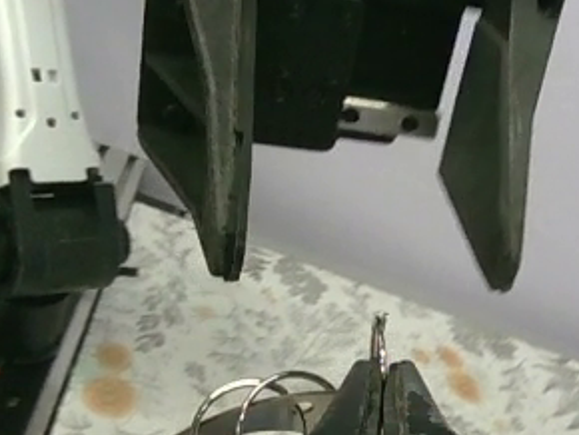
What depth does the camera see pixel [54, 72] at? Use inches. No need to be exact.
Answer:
20 in
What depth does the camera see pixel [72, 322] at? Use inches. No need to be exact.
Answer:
25 in
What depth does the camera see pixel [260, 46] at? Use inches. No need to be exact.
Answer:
9 in
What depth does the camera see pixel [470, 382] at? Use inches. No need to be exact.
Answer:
30 in
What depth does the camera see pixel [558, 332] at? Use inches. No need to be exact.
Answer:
37 in
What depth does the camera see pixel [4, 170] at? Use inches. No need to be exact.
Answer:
19 in
